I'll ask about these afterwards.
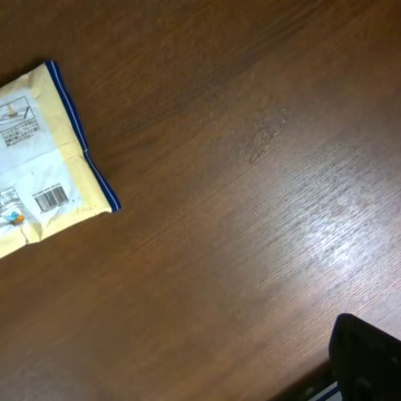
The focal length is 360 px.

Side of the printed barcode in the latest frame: left.
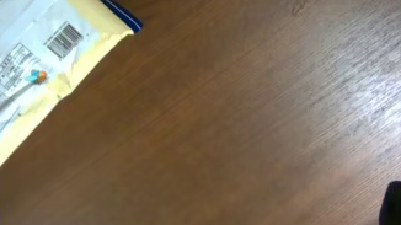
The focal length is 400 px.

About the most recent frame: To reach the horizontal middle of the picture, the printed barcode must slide right.
